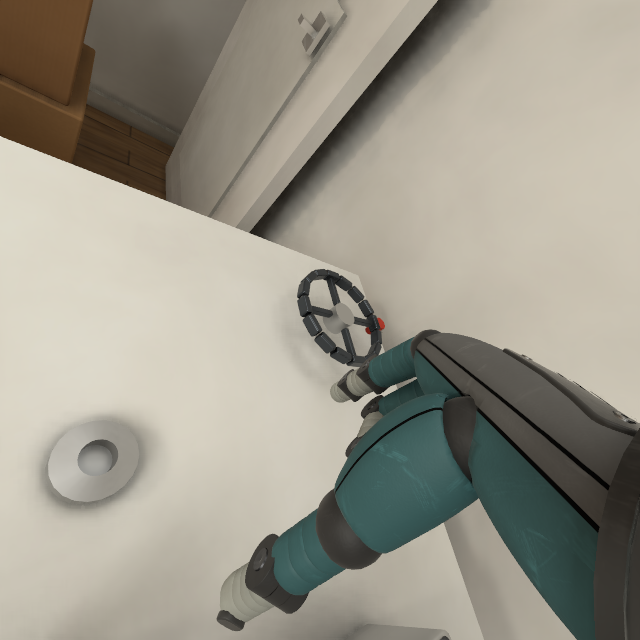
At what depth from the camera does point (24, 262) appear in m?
0.285

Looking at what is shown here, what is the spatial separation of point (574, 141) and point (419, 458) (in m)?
0.717

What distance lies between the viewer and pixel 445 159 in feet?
2.423

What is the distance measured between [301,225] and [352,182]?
23.0cm

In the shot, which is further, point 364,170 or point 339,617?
point 364,170

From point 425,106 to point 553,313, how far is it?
585 millimetres

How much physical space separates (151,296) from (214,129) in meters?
1.269

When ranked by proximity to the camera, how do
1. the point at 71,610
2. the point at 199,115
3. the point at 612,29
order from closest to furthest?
the point at 71,610
the point at 612,29
the point at 199,115

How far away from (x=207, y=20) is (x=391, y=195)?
1500 mm

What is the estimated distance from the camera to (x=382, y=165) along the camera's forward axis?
877 mm

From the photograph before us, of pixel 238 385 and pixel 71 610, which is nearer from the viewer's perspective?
pixel 71 610

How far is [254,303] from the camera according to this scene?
17.47 inches

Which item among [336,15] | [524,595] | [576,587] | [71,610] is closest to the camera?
[576,587]

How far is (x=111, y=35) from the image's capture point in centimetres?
153.8

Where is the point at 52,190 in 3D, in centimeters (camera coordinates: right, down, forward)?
(-26.9, -13.0, 33.4)

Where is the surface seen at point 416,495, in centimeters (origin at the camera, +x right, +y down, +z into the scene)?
(2.0, 3.7, 7.0)

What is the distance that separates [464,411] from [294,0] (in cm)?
136.7

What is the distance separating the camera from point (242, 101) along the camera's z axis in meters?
1.177

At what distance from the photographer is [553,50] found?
609 millimetres

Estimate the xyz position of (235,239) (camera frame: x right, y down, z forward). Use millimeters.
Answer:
(-123, -117, 483)

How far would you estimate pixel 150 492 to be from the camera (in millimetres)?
263

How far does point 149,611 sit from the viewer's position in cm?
22.9

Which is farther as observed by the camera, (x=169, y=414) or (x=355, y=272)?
(x=355, y=272)
